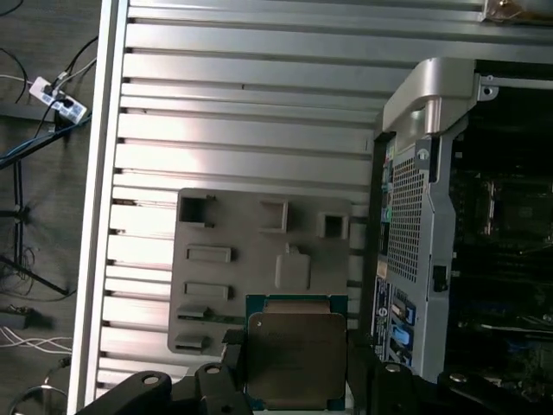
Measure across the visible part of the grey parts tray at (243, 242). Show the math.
Real span ≈ 21.5 cm
Edges: (173, 269), (345, 281)
Span in pixels = sqrt((345 - 173)^2 + (281 - 269)^2) = 172 px
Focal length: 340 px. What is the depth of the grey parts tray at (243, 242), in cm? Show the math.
Distance from the camera = focal length * real span / span in pixels = 340 * 21.5 / 172 = 42.5 cm
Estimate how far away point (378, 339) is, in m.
0.404
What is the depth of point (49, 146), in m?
1.298
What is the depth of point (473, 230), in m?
0.401
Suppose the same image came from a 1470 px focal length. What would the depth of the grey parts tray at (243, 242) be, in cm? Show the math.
Distance from the camera = focal length * real span / span in pixels = 1470 * 21.5 / 172 = 183.8 cm
